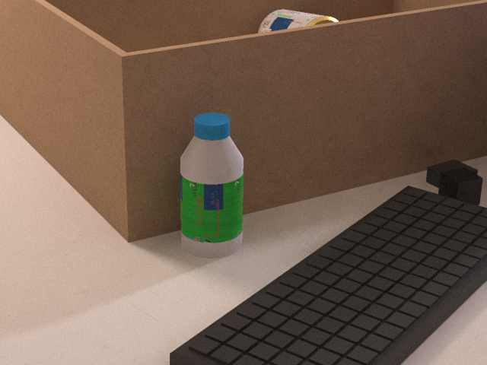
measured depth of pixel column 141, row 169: 86 centimeters
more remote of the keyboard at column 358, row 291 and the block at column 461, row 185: the block
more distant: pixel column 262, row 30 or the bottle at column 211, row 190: pixel column 262, row 30
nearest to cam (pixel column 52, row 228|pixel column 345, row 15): pixel column 52, row 228
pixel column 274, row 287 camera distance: 78 centimeters
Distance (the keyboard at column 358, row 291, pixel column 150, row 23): 59 centimeters
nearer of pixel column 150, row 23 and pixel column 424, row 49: pixel column 424, row 49
